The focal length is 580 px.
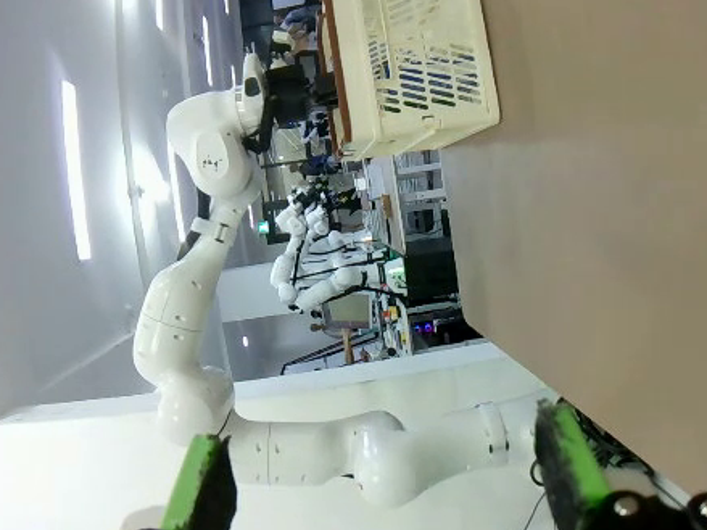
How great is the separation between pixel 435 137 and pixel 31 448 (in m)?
1.99

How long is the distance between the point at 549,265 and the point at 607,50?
283 mm

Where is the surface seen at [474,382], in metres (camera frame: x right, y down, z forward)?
(0.394, 0.386, 1.834)

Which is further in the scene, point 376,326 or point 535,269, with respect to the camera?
point 376,326

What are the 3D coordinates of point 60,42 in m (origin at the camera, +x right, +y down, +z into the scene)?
(-1.754, -1.308, 2.945)

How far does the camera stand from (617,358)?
0.50 m

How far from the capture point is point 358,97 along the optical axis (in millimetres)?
698

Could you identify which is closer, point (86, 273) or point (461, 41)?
point (461, 41)

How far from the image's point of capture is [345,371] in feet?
6.39

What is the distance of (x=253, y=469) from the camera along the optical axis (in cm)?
91.0

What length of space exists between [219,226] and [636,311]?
2.206 ft

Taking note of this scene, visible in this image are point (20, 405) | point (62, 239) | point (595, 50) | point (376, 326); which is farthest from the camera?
point (376, 326)

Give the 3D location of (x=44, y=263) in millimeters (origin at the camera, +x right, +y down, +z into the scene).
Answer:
(-1576, -9, 2649)

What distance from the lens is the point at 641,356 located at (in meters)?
0.45

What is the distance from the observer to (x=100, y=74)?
3590 mm

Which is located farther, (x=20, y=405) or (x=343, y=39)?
(x=20, y=405)

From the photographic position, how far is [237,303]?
5.40 meters

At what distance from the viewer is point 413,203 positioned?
3542mm

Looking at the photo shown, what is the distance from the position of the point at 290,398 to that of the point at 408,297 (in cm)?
184.7

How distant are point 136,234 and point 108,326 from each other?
0.94 m

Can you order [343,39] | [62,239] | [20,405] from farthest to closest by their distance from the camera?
1. [62,239]
2. [20,405]
3. [343,39]

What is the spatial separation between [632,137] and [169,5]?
5.55 meters

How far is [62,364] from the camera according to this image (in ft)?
8.79
